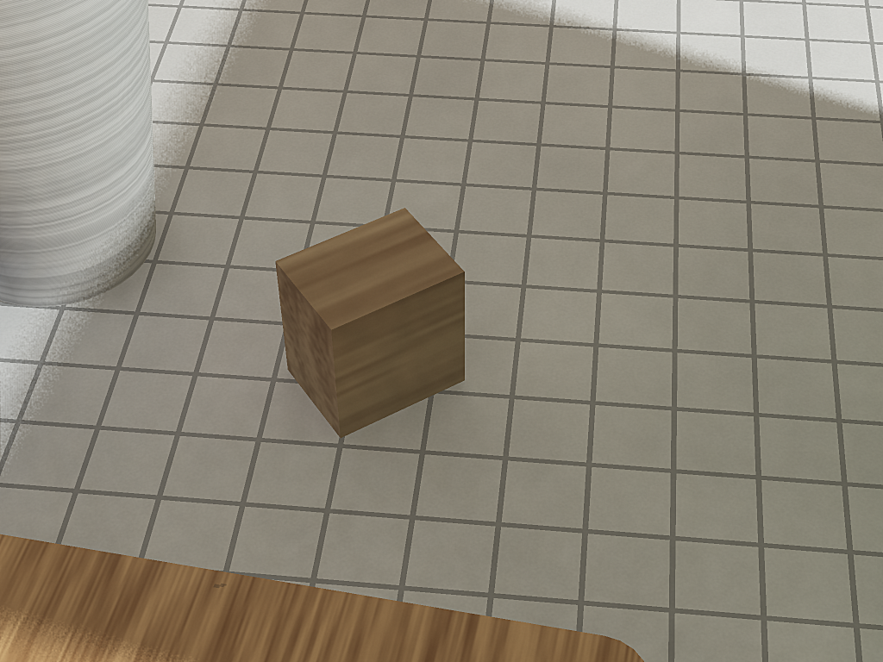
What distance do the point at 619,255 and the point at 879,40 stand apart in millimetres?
126

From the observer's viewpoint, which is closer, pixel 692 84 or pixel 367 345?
pixel 367 345

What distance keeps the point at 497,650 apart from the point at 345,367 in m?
0.071

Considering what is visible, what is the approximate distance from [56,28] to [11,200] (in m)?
0.051

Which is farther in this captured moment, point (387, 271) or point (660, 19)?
point (660, 19)

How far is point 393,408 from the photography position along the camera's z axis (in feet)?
1.246

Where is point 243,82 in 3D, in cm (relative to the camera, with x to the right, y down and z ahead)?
(-5.8, -7.2, 47.3)

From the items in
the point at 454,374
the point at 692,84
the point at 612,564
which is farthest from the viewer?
the point at 692,84

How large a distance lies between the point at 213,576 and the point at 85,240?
0.095m

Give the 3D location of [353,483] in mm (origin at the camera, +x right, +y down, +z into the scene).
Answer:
(-20, 34, 366)

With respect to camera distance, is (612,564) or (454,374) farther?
(454,374)

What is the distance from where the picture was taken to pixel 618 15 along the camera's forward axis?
1.623ft

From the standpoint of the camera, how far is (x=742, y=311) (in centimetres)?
40.4

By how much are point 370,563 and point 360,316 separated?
2.10 inches

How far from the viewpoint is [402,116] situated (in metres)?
0.461

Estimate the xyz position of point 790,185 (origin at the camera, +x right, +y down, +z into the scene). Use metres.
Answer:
(0.094, -0.039, 0.437)

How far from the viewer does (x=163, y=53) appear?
0.484 metres

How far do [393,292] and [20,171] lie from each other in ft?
0.297

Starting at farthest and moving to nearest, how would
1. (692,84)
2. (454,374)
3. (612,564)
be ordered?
(692,84) → (454,374) → (612,564)

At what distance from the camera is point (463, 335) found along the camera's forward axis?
37.7cm

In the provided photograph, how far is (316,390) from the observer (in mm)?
377

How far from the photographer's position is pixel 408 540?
1.164ft

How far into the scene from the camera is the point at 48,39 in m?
0.345
